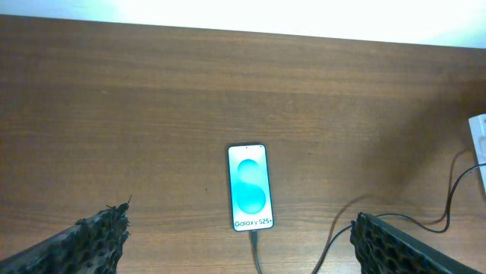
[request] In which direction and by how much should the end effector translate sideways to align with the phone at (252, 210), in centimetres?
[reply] 1.6 centimetres right.
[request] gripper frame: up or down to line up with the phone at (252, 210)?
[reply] Down.
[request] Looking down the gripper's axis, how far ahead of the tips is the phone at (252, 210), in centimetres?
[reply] Approx. 28.2 centimetres.
